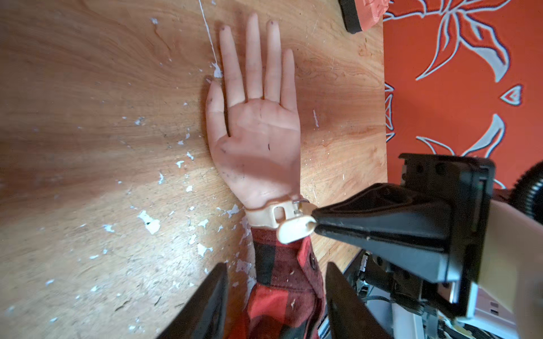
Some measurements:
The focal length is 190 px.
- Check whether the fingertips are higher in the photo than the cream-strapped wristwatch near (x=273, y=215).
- no
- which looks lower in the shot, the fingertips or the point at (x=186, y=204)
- the fingertips
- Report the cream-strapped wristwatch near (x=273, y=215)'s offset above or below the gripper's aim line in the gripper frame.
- down 26 mm
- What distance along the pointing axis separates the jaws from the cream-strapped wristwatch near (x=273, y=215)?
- 69 mm
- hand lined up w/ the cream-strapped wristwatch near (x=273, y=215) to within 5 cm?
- yes
